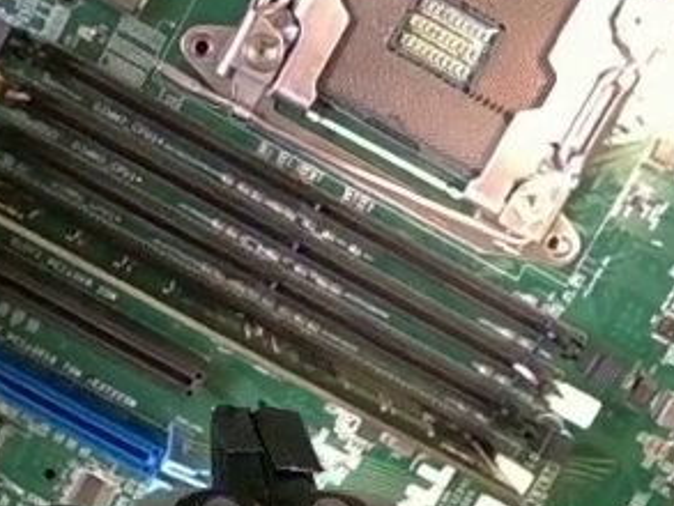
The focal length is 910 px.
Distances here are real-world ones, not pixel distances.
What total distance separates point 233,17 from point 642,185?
0.101 meters

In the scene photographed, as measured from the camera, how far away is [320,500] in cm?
11.9

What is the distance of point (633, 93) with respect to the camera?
0.704 feet

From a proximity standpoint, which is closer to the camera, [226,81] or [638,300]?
[226,81]

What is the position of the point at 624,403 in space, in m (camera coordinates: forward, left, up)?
(0.229, -0.066, -0.035)

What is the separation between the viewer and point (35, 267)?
0.204 meters

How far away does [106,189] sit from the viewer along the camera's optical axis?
0.200m

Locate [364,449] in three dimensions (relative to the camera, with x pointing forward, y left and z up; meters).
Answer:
(0.223, -0.006, -0.046)

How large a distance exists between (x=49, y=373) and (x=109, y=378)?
0.046 feet

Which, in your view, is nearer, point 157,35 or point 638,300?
point 157,35

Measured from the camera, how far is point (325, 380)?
0.196 meters

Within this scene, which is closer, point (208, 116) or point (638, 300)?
point (208, 116)

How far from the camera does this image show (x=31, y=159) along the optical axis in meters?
0.195

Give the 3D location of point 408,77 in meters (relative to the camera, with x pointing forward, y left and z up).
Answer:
(0.206, -0.016, 0.040)

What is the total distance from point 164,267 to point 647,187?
11.2cm

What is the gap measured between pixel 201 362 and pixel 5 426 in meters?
0.050

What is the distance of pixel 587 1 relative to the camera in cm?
20.7

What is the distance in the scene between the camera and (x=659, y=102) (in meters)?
0.216

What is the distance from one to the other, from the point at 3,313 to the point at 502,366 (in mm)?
116

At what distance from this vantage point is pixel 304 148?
204 millimetres
